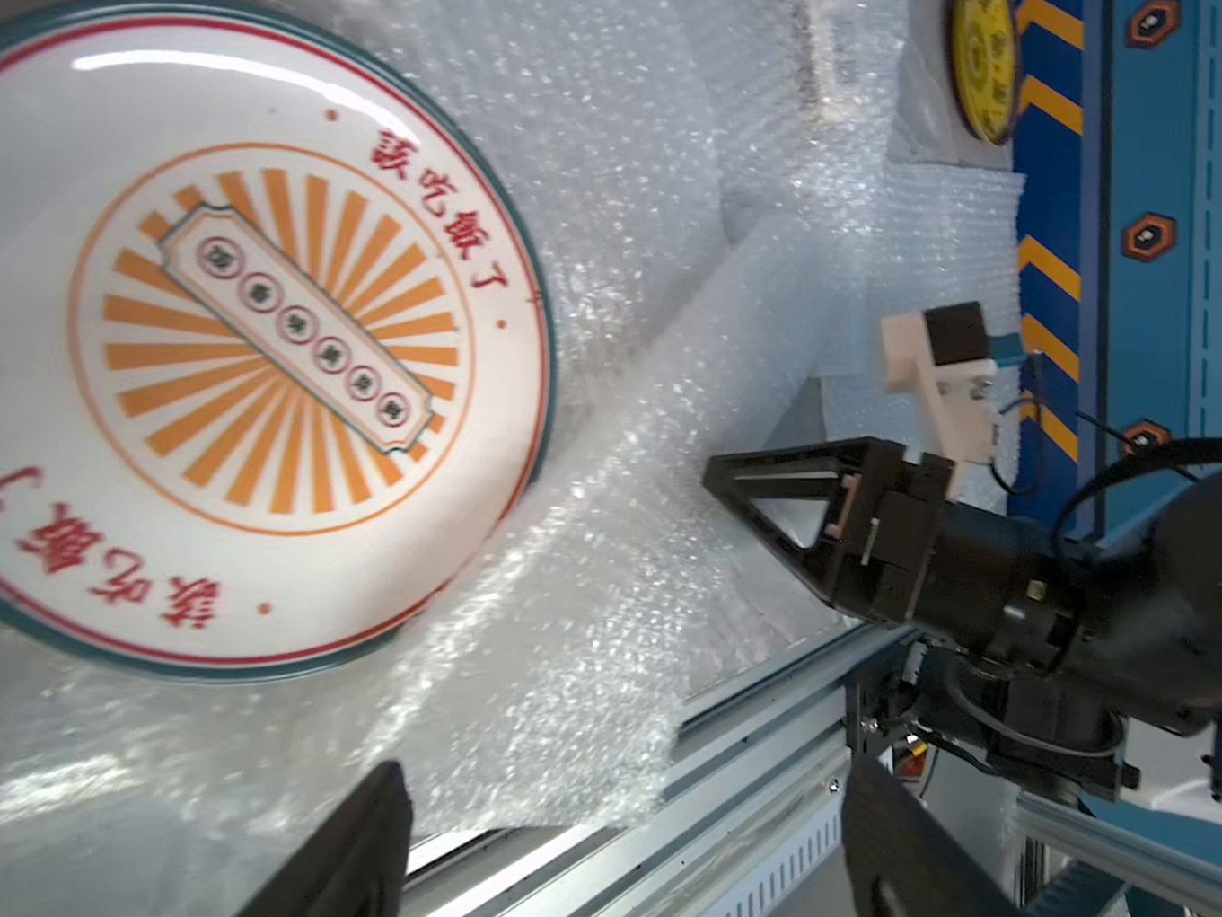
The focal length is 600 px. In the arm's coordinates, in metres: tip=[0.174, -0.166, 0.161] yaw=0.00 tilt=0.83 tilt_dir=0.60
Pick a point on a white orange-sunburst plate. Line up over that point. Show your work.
White orange-sunburst plate: pixel (198, 456)
Going straight down, the gripper lands at: (341, 598)
Offset right in the image ≈ -0.039 m
Offset up in the image ≈ 0.046 m
Image right, in the arm's axes = (cos(yaw), sin(yaw)) = (cos(0.00), sin(0.00)) = (1.000, 0.000)
Image up, in the arm's axes = (-sin(yaw), cos(yaw)) = (0.000, 1.000)
Move = offset right × image right + offset up × image up = -0.039 × (1.000, 0.000) + 0.046 × (0.000, 1.000) = (-0.039, 0.046) m
Goal = tip + move = (0.174, -0.166) + (-0.039, 0.046) = (0.135, -0.120) m
Distance to move = √((-0.039)² + 0.046²) = 0.060 m
Lined up to begin with (within 0.02 m)? 0.060 ≥ 0.02, so no
